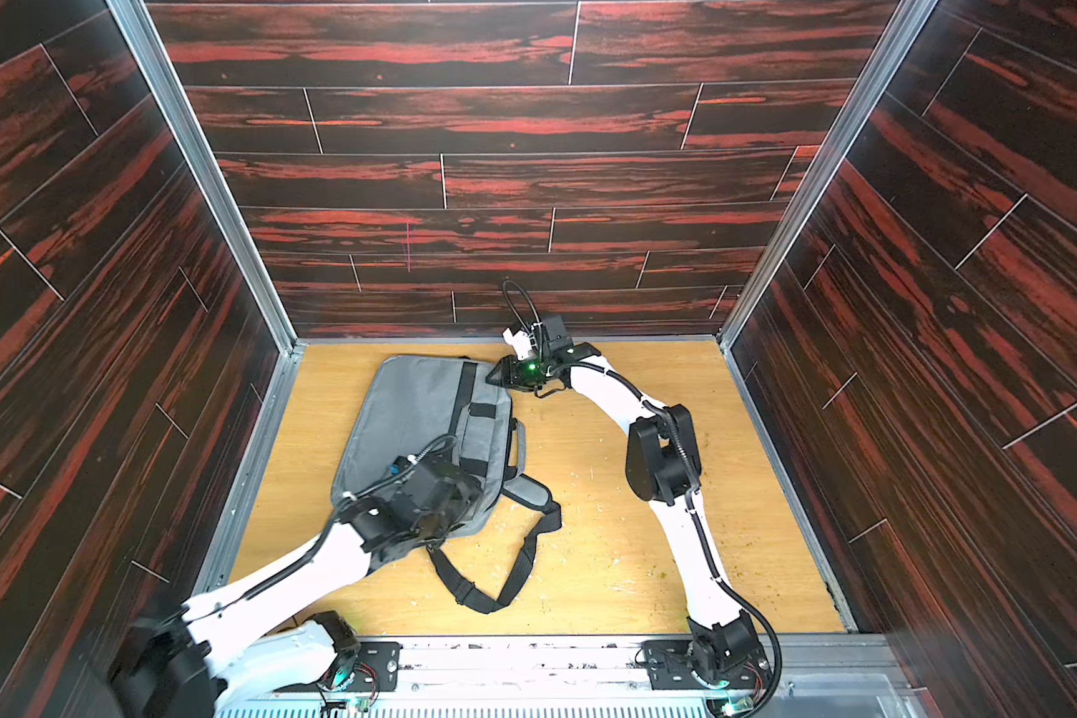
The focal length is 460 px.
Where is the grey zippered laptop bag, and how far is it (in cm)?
(390, 403), 103.2 cm
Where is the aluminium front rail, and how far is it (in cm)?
(464, 677), 75.1 cm
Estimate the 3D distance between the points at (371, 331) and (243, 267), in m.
0.334
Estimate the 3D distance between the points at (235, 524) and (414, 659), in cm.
45.4
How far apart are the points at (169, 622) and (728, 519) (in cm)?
91.7
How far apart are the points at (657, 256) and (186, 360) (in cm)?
99.9
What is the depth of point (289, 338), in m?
1.231
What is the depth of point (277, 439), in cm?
104.4
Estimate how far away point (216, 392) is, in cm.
94.0
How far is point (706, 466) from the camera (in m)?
0.985
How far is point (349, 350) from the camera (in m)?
1.229
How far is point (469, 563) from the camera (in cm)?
86.4
